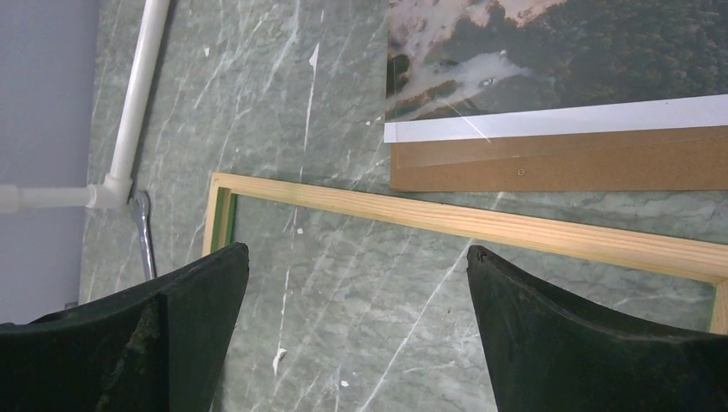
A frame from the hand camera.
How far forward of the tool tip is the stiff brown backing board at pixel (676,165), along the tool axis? 2.5 inches.
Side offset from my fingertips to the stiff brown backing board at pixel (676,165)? 6.7 inches to the right.
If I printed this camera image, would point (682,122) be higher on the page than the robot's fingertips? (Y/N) Y.
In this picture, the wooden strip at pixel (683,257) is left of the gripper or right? Right.
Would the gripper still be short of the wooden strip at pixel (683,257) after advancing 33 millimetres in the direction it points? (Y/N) N.
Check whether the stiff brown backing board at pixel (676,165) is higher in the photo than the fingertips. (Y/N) Y.
